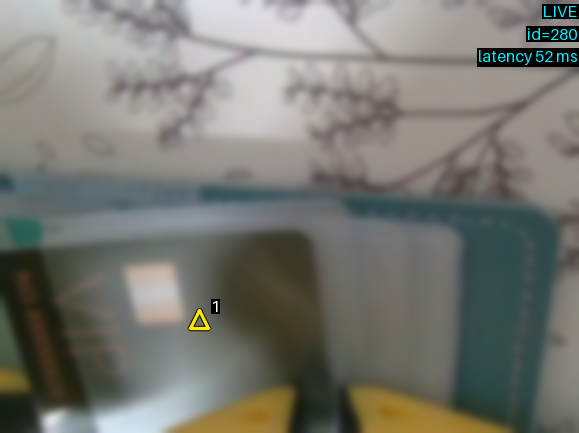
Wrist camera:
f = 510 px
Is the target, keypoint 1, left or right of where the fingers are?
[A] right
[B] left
B
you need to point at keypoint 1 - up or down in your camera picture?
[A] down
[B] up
B
